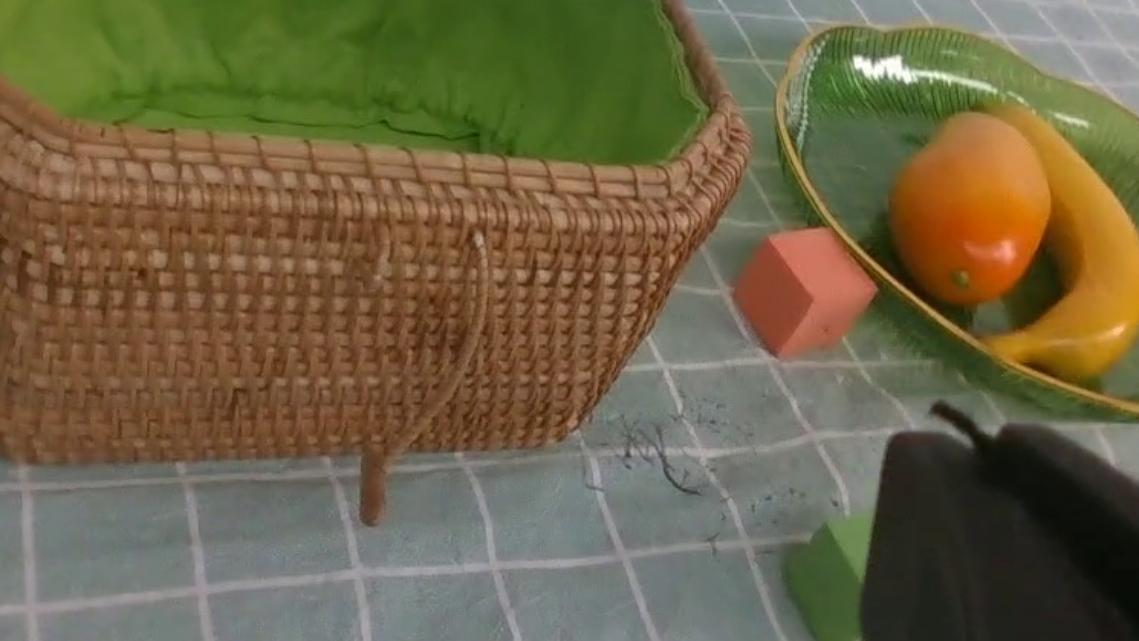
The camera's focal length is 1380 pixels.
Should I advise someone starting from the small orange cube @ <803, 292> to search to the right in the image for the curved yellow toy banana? Yes
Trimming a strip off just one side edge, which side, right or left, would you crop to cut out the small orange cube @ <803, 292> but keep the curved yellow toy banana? Left
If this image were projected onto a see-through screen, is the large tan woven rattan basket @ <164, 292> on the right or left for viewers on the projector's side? Left
